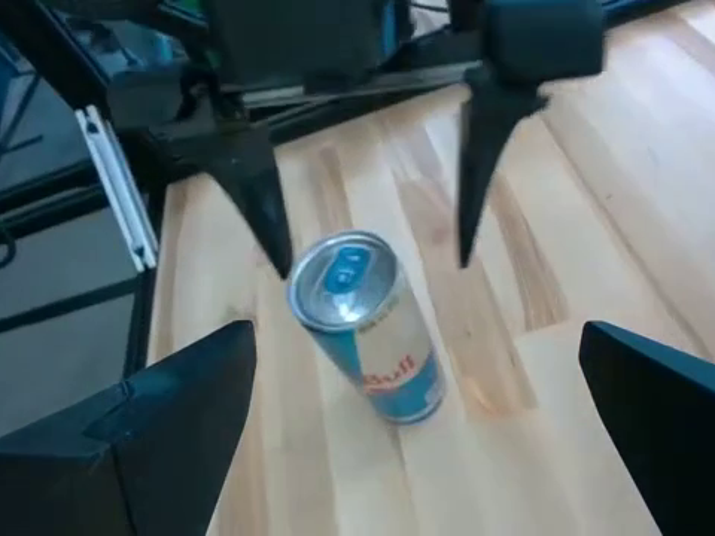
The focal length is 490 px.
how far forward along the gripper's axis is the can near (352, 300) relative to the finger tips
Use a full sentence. Counting only the direction the gripper points, the can near (352, 300) is ahead of the jaw tips by 0.094 meters.
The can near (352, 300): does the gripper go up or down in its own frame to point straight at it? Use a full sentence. In the gripper's frame, the vertical direction toward the can near (352, 300) is down.
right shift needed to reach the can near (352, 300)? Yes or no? no
